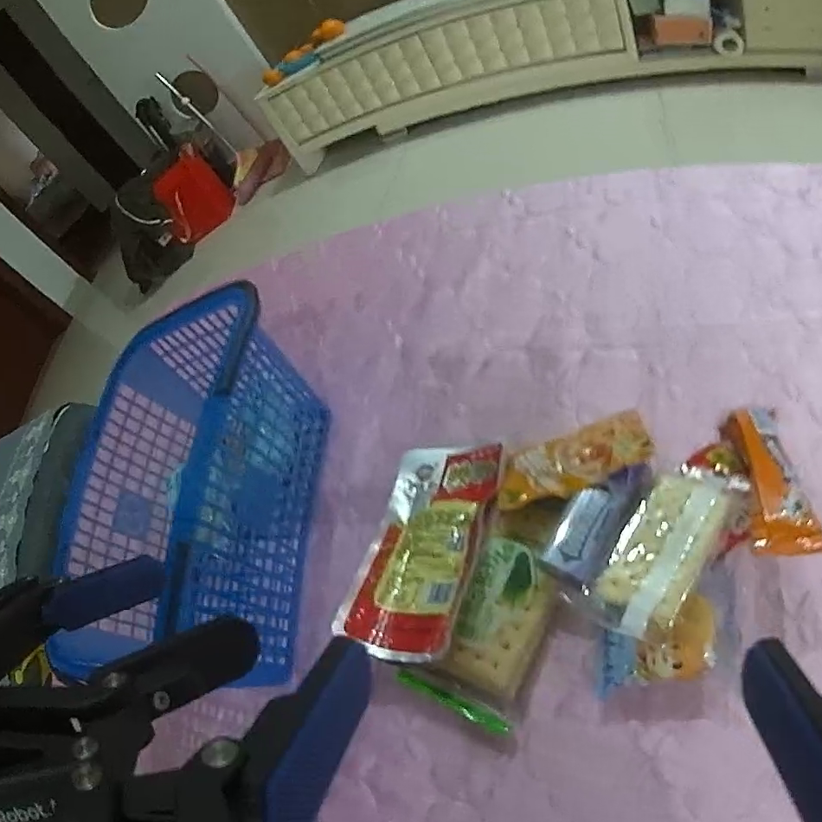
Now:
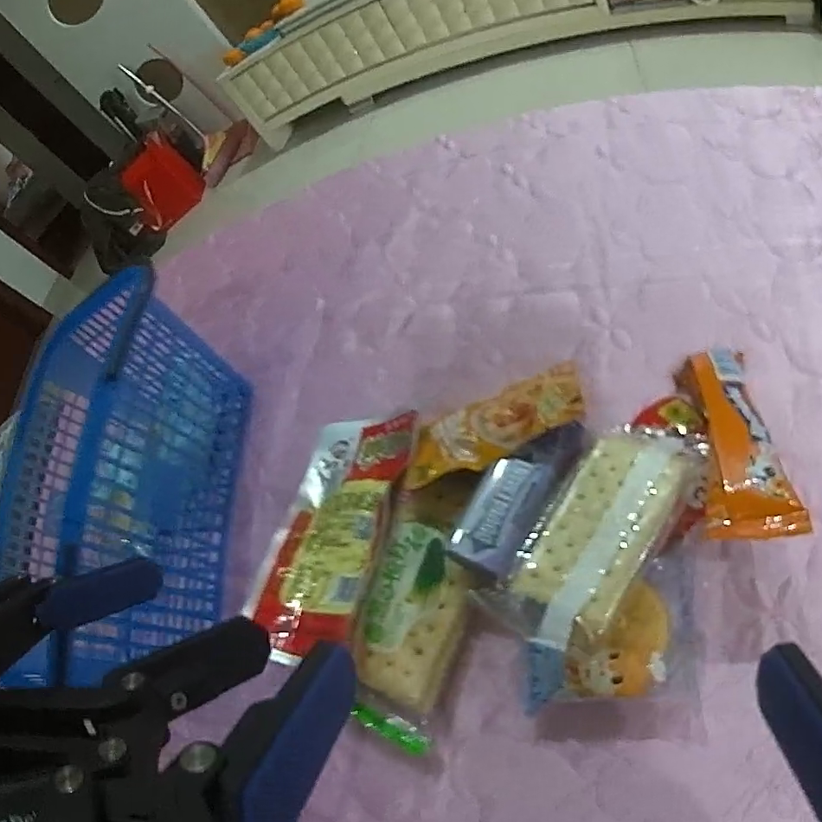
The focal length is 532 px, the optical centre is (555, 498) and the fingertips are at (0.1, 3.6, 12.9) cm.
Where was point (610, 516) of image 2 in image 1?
[673, 537]
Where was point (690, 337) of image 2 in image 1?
[732, 393]
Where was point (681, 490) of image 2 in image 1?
[726, 519]
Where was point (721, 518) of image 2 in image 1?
[761, 539]
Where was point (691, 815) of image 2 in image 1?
[730, 787]
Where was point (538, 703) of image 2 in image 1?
[611, 687]
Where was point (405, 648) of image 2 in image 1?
[494, 643]
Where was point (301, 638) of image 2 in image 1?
[395, 635]
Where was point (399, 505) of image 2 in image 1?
[490, 523]
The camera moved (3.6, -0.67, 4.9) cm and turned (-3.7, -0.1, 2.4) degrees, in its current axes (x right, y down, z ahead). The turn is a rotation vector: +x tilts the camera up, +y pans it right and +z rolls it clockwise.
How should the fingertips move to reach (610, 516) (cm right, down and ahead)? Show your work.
Same point in image 1: (673, 537)
Lens distortion: small
Corrected for the turn = (673, 537) rotated by (3.7, 0.1, -2.4) degrees = (675, 498)
Disparity in x = 675 − 610 = 65 px
Pixels from centre = 675 − 555 = 120 px
Depth = (focal length × move right − pixels from centre × move ahead) / disparity = (532 × 3.6 − 120 × 4.9) / 65 = (1915.2 − 588) / 65 = 1327.2 / 65 = 20.4 cm
Right of the camera = (x − centre x) × depth / focal length = (610 − 555) × 20.4 / 532 = 2.1 cm
Down from the camera = (y − centre y) × depth / focal length = (516 − 498) × 20.4 / 532 = 0.7 cm
Offset = (right, down, depth) − fingertips = (2.1, 0.7, 20.4) − (0.1, 3.6, 12.9) = (2.0, -2.9, 7.5) cm
Between the fingers? no
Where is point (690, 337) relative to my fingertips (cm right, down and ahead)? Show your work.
Same point in image 1: (732, 393)
Lens distortion: too large to triangulate
Depth ≈ 24.0 cm
Right of the camera ≈ 6.5 cm
Down from the camera ≈ -7.7 cm
Offset = (right, down, depth) − fingertips = (6.5, -7.7, 24.0) − (0.1, 3.6, 12.9) = (6.4, -11.3, 11.1) cm
Between the fingers? no
